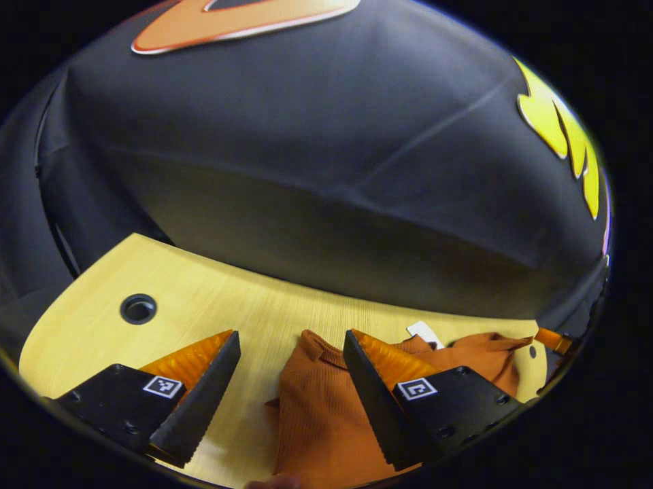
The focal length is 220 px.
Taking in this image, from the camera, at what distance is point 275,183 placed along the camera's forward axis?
252 mm

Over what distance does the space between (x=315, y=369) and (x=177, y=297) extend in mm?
230

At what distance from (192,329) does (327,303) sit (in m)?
0.217

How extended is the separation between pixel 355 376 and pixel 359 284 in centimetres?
23.4

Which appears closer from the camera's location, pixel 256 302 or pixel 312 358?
pixel 312 358

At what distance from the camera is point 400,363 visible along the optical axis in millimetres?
102

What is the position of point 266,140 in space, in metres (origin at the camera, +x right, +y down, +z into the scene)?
(-0.066, -0.139, 0.220)

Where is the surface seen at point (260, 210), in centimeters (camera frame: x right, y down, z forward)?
(-8.6, -5.2, 27.4)

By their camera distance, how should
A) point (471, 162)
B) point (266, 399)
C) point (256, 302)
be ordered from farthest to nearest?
point (256, 302)
point (471, 162)
point (266, 399)

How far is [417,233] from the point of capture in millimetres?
276

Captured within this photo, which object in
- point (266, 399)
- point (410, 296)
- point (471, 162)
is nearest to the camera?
point (266, 399)

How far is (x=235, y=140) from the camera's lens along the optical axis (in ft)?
0.720

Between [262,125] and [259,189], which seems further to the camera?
[259,189]

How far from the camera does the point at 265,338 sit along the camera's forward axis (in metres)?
0.259

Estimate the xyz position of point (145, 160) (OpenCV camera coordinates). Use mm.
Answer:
(-273, -154, 227)

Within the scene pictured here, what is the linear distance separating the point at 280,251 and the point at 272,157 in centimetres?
15.4

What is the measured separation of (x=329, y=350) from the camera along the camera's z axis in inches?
9.99

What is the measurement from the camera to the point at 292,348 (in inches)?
10.17

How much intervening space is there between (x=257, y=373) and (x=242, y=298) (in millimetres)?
137

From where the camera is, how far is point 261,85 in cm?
17.7

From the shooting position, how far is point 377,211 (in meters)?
0.265

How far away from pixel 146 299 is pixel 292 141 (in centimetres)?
31.8
